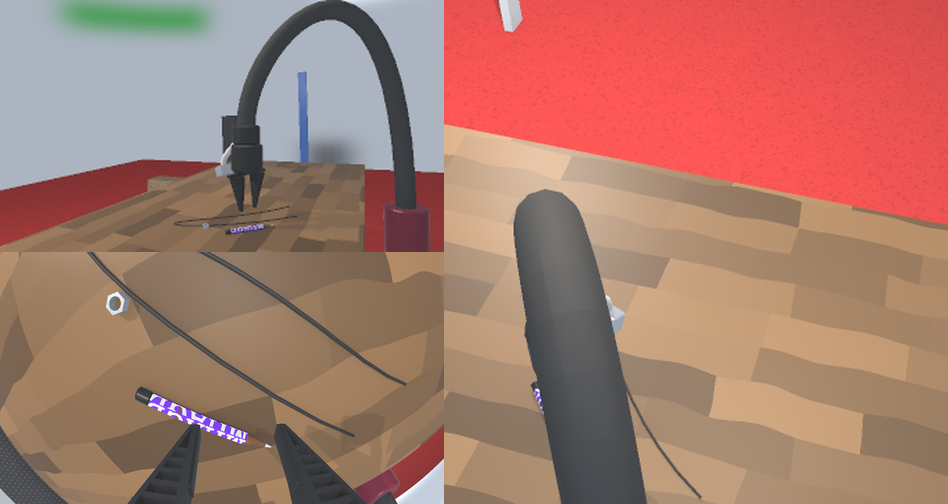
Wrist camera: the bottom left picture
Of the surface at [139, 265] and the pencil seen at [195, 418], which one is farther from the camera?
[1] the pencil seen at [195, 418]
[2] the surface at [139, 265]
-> 1
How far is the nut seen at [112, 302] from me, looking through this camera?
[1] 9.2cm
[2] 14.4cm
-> 1
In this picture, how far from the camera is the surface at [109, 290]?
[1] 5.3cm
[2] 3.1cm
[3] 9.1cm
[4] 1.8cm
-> 3
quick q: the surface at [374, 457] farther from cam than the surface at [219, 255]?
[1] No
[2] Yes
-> 2
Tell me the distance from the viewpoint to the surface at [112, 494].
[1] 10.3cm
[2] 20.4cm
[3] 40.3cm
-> 2
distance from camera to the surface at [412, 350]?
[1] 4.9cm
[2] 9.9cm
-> 2
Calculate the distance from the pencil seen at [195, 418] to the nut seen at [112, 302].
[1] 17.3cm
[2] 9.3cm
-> 2
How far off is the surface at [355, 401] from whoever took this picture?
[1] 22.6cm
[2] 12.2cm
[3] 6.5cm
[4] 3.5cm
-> 2
